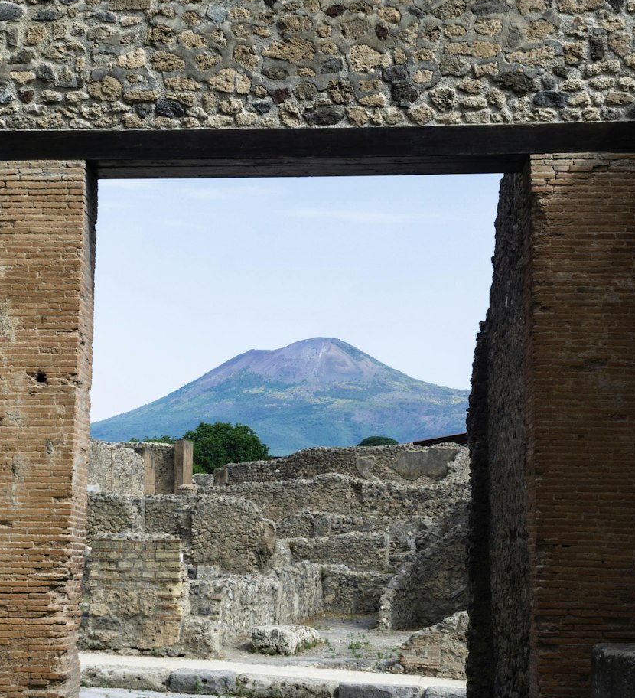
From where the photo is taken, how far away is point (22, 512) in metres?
6.39

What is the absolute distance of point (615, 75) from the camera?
22.3ft

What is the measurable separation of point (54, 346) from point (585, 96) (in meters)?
3.66

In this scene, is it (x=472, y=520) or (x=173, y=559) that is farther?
(x=173, y=559)

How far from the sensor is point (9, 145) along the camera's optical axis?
679 cm

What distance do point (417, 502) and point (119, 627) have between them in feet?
50.5

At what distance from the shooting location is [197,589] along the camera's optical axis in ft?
45.2

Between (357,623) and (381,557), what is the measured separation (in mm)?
3633

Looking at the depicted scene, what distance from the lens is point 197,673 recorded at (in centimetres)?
1045

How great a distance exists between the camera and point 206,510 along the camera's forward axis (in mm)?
23559

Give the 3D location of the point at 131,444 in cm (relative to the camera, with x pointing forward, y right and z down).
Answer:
(4005, -688, 353)

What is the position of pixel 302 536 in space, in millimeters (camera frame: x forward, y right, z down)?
(24449, -337, 4235)

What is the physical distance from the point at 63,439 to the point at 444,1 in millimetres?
3662

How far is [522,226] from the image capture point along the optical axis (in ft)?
23.4

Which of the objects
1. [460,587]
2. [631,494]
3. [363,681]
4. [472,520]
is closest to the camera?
[631,494]

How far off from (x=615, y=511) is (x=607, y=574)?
0.37 meters

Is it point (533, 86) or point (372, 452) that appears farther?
point (372, 452)

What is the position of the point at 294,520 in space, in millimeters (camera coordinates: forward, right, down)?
(24790, -518, 3926)

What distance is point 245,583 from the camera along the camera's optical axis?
15189mm

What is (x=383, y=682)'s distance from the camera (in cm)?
1087

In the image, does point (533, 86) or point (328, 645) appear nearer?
point (533, 86)

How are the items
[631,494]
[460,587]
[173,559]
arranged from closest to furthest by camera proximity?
[631,494] < [173,559] < [460,587]

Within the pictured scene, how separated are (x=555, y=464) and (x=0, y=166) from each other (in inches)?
154
